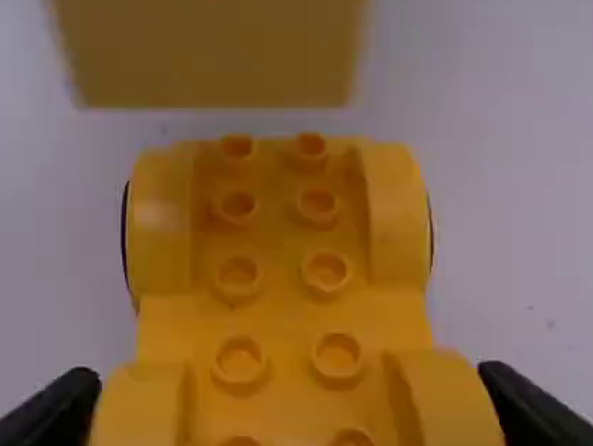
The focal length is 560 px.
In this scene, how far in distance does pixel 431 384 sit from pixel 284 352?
25 mm

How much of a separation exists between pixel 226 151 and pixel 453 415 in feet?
0.231

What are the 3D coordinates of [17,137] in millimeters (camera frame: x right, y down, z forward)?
(-80, -25, 156)

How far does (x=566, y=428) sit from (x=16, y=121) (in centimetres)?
15.7

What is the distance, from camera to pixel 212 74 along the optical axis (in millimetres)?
61

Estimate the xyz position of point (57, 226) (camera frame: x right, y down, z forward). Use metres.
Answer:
(-0.059, 0.001, 0.137)

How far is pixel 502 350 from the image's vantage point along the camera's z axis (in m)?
0.120

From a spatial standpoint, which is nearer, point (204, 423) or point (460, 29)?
point (204, 423)

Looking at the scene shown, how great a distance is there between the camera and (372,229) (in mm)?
103

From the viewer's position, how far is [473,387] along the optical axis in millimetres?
80

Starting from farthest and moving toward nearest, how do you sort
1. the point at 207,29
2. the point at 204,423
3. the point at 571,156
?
the point at 571,156 > the point at 204,423 > the point at 207,29

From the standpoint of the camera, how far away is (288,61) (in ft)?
0.198

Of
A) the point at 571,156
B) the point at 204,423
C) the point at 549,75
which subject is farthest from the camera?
the point at 549,75

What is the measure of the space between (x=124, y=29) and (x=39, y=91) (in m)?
0.131

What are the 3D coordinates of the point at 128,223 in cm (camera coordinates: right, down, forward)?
(-3.1, 0.0, 10.2)

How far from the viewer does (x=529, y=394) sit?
0.261ft

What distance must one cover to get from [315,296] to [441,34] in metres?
0.135

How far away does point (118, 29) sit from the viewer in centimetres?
5.6

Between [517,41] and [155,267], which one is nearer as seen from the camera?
[155,267]

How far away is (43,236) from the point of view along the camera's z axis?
135 millimetres

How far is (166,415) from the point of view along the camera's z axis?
0.076 meters

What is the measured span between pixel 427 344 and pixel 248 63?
0.196 ft
